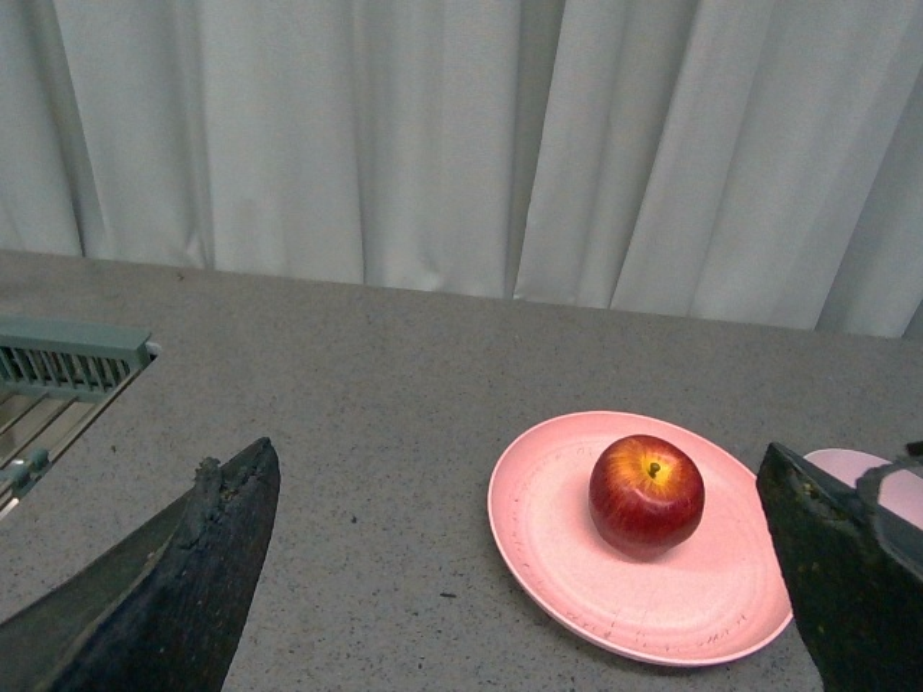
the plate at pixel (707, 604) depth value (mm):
390
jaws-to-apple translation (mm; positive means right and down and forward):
(114, 201, 213)
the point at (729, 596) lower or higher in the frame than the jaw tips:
lower
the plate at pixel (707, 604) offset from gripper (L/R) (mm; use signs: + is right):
159
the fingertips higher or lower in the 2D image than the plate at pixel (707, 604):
higher
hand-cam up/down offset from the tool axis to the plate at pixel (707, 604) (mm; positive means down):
276
